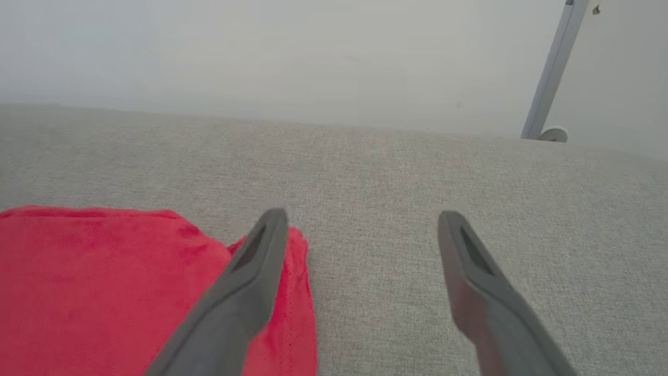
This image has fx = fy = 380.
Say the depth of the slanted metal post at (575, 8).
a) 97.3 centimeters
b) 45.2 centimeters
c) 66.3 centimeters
b
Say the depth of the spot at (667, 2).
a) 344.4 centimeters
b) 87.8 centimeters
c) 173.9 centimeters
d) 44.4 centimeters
d
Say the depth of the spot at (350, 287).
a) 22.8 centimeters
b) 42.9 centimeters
a
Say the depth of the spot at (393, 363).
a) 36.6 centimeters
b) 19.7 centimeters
b
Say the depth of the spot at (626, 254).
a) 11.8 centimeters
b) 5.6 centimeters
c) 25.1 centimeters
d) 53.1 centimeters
c
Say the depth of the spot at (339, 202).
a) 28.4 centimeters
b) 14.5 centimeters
a
